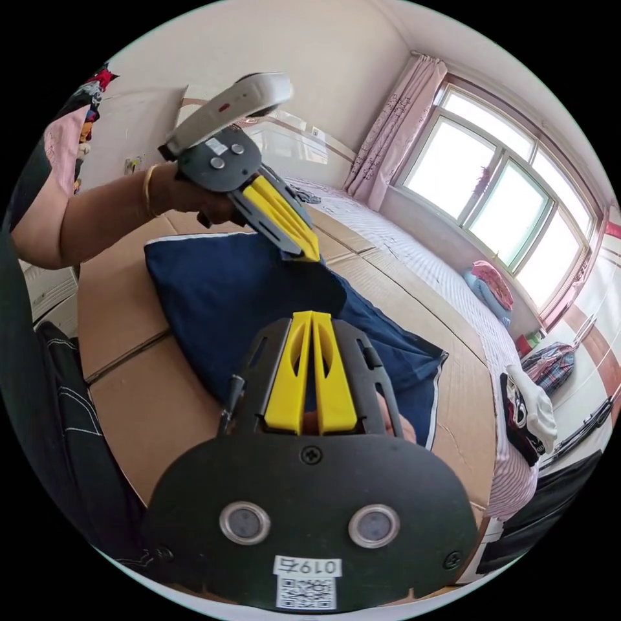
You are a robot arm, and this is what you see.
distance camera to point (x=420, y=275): 119 cm
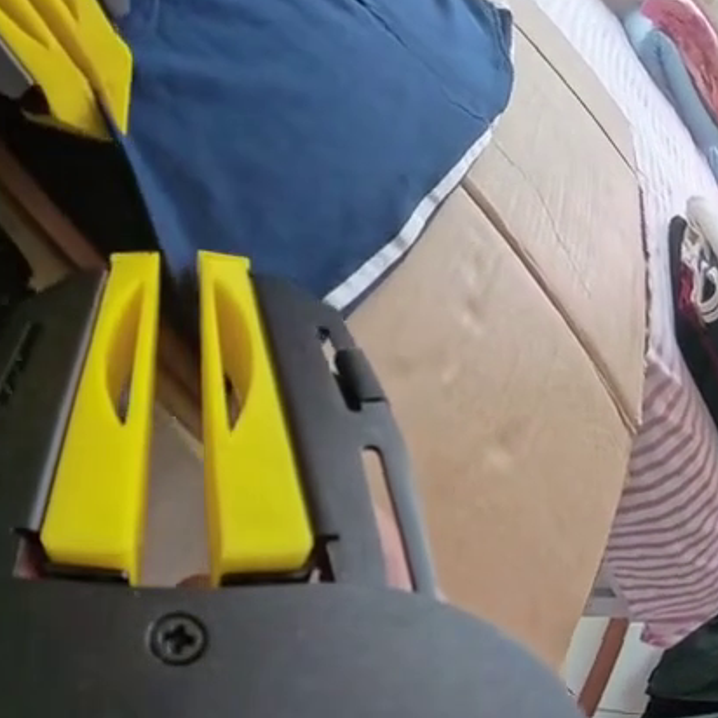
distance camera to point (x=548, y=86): 79 cm
